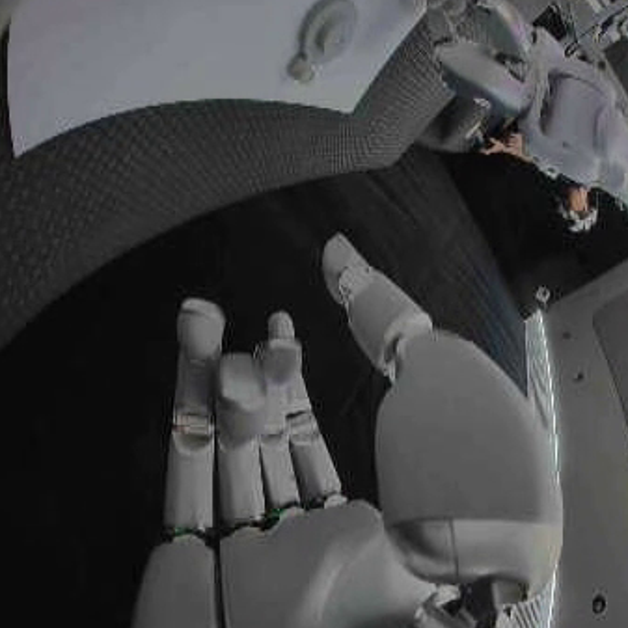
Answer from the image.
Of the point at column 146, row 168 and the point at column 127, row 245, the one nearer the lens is the point at column 146, row 168.
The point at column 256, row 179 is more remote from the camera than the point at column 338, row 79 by 6.8 centimeters.
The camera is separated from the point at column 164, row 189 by 22.1 centimeters.
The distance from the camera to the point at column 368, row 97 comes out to 34.8 centimeters.
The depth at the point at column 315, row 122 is 32.3 centimeters.
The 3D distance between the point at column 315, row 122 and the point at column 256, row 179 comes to 10.4 centimeters.
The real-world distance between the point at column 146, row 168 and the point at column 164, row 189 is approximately 3.6 centimeters.
